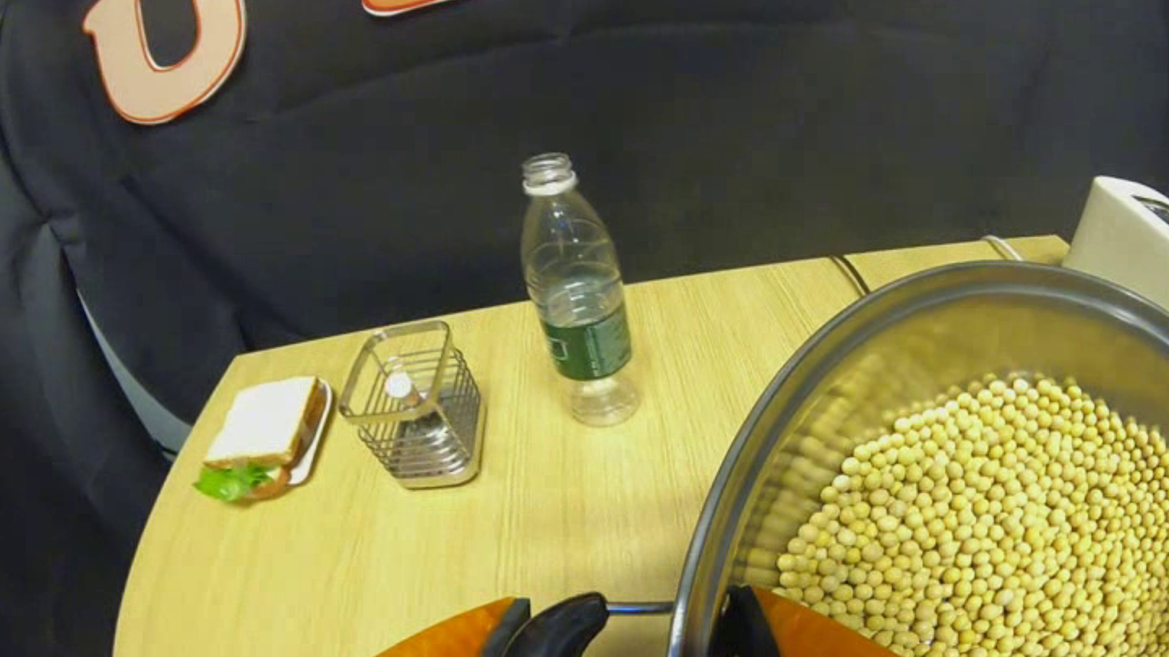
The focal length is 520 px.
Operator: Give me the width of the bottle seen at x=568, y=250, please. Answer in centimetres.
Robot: I'd say 5.5 centimetres.
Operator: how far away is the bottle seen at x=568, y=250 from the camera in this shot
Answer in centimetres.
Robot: I'd estimate 29.2 centimetres.
